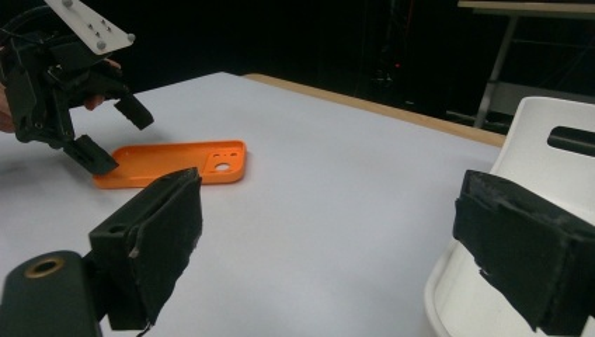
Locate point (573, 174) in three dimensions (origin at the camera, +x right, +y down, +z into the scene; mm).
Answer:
(249, 6, 273)

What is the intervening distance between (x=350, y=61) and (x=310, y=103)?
108.7cm

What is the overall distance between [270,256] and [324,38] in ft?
4.759

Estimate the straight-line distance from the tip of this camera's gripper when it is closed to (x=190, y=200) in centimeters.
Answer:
4.7

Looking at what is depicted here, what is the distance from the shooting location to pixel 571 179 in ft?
0.900

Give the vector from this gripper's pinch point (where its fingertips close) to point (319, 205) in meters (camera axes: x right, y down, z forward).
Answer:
(0.012, 0.029, 0.174)

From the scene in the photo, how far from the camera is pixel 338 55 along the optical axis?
1.509 m

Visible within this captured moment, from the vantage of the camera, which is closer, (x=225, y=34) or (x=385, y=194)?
(x=385, y=194)

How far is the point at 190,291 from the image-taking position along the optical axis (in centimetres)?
20.7

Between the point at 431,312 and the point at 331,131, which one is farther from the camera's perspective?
the point at 331,131

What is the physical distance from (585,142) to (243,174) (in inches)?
12.52

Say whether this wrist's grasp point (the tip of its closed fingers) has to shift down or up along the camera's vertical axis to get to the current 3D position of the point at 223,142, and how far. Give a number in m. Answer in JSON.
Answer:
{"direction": "up", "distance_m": 0.037}

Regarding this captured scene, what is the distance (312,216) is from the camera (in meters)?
0.273

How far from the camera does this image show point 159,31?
1.129 m

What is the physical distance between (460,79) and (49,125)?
69.19 inches

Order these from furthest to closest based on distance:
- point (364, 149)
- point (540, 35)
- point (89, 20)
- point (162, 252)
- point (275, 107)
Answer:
point (540, 35) → point (275, 107) → point (364, 149) → point (89, 20) → point (162, 252)

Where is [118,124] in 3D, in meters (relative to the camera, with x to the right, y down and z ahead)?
(-0.260, -0.064, 0.443)

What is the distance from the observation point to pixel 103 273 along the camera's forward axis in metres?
0.061

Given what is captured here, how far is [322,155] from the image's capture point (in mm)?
367

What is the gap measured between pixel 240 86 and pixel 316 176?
345mm

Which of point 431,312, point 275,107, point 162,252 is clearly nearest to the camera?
point 162,252

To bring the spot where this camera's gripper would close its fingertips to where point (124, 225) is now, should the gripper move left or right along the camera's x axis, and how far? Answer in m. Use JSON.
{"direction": "left", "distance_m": 0.045}

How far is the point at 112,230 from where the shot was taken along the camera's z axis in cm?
6.2

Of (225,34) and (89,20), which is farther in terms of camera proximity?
(225,34)

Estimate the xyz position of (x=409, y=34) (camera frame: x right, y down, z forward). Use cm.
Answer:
(71.3, -85.0, 193.1)

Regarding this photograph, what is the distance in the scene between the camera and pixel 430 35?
1756 millimetres

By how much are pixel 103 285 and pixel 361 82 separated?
1.614 metres
